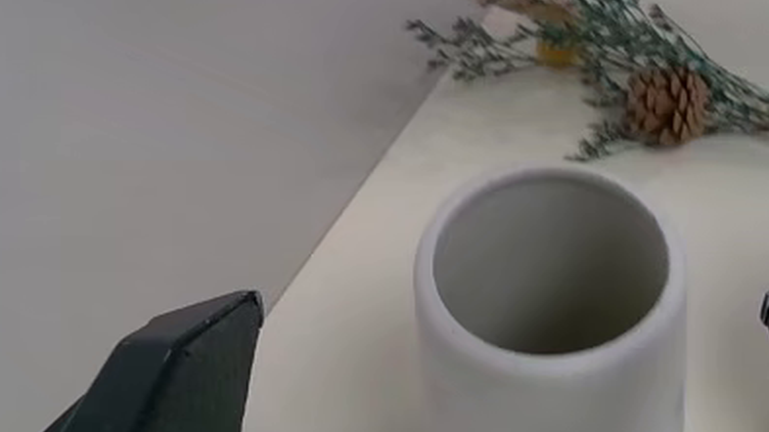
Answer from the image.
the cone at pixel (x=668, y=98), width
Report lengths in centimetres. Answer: 3.5
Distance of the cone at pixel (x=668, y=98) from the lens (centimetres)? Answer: 33.8
